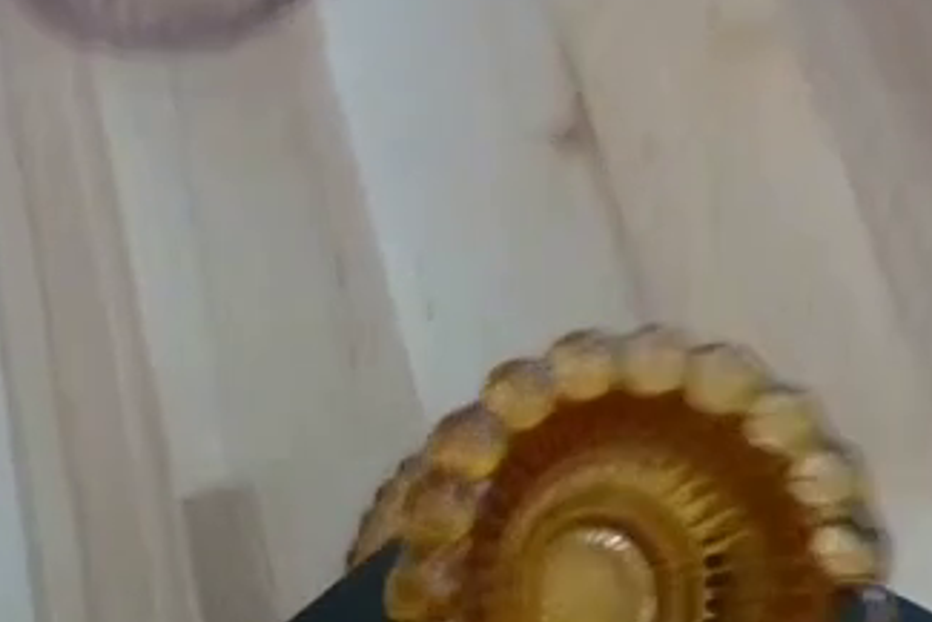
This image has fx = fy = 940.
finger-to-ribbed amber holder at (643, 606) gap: 1.0 inches
